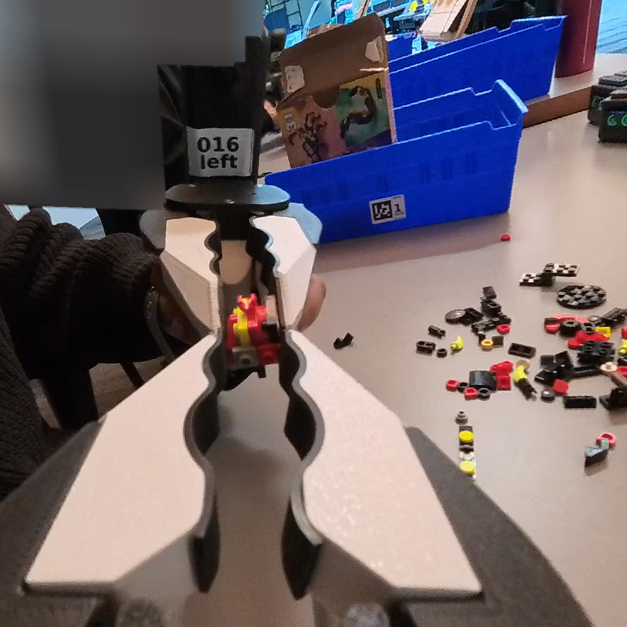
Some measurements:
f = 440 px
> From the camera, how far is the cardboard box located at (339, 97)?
60.5 cm
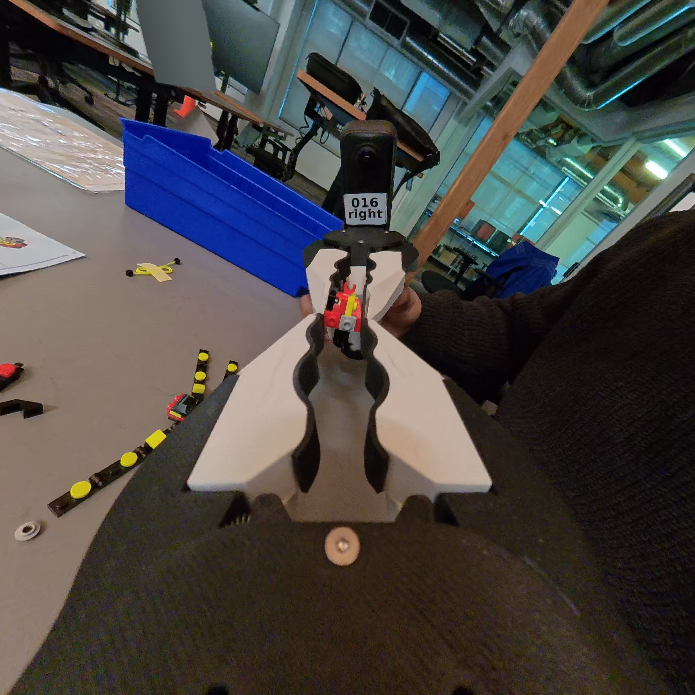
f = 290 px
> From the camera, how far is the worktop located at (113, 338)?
23.7 cm
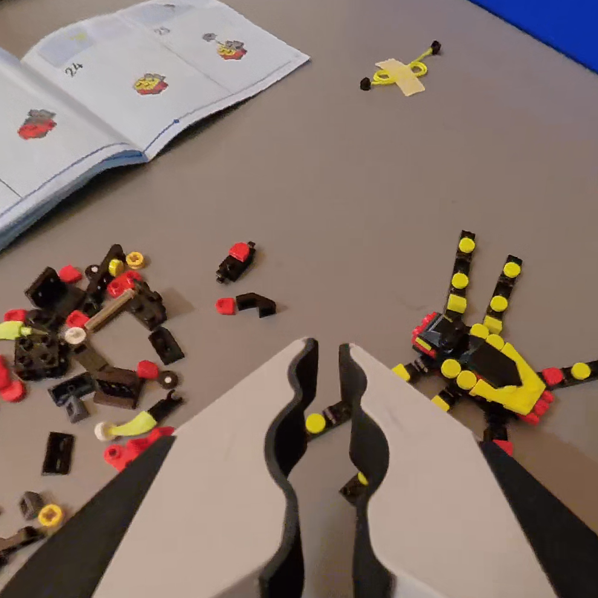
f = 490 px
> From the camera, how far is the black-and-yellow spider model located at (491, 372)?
19.4 cm
